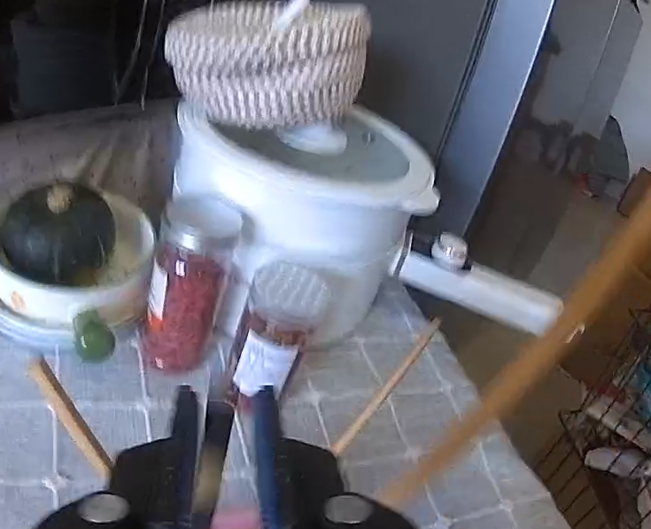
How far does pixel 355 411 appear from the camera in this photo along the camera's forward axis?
0.477m

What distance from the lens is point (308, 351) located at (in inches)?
20.46

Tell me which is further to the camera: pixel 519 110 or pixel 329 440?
pixel 519 110

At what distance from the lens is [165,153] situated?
0.662 meters

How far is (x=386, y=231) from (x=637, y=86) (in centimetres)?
257.3

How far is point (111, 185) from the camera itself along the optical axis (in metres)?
0.625

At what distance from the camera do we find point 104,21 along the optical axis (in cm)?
48.5

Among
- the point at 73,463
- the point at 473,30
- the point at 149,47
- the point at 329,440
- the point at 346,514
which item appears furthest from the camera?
the point at 473,30

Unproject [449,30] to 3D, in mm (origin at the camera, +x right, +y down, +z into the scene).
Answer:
(156, -274, 598)

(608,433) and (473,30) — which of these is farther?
(608,433)

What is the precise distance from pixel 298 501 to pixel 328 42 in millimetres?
372

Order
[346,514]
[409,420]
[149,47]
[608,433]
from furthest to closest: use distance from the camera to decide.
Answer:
1. [608,433]
2. [149,47]
3. [409,420]
4. [346,514]

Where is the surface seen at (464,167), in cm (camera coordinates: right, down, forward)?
(17.1, -11.6, 64.1)

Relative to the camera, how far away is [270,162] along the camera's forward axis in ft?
1.354

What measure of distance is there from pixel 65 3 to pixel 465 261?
0.463 m

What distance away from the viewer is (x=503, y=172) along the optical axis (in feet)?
2.167

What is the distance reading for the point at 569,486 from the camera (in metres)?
0.668

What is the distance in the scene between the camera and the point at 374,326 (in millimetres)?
580

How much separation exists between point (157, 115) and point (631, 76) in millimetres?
2596

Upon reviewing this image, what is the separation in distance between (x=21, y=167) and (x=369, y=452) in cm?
46.1

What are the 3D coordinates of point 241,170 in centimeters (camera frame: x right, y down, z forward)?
(-6.3, -7.1, 40.5)

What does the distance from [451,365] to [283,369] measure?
22.8cm

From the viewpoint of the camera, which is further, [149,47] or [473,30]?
[473,30]
